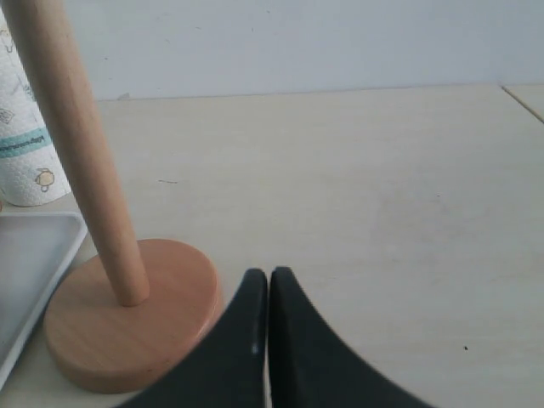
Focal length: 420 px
Which is farther from the spot the photo was taken from, the spot at (x=521, y=294) or the spot at (x=155, y=66)?
The spot at (x=155, y=66).
The spot at (x=127, y=156) — depth? Round it.
54 centimeters.
Who's closer to the camera, the spot at (x=286, y=336) or the spot at (x=390, y=243)?
The spot at (x=286, y=336).
which of the spot at (x=18, y=104) and the spot at (x=530, y=301) does the camera see from farther away
The spot at (x=18, y=104).
